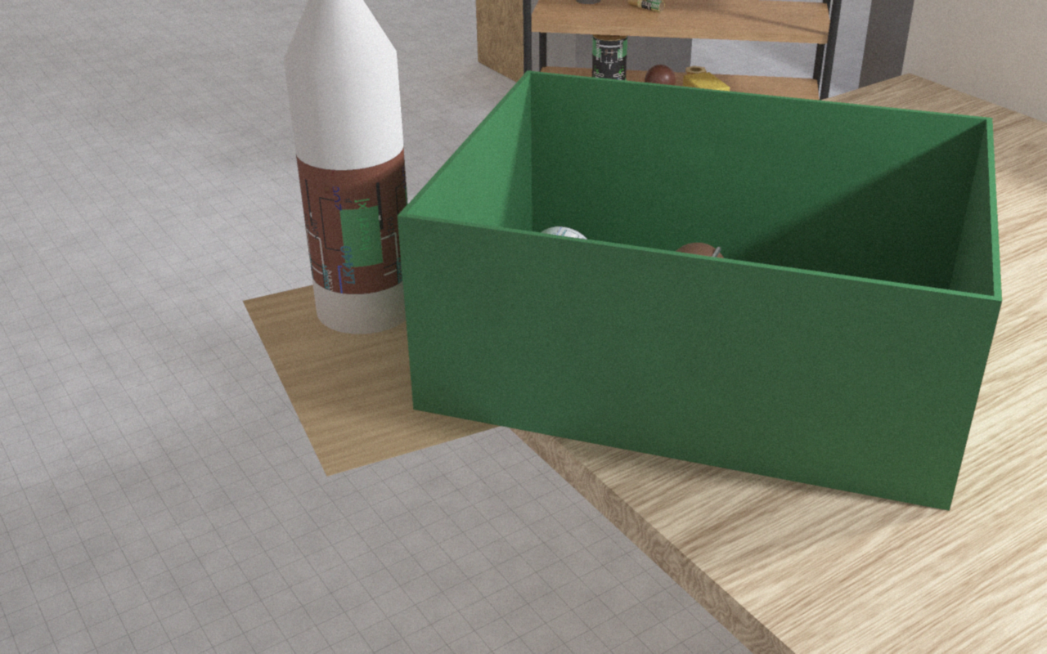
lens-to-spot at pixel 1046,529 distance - 77.4 cm
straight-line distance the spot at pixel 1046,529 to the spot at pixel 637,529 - 27.5 cm
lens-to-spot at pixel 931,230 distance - 99.9 cm
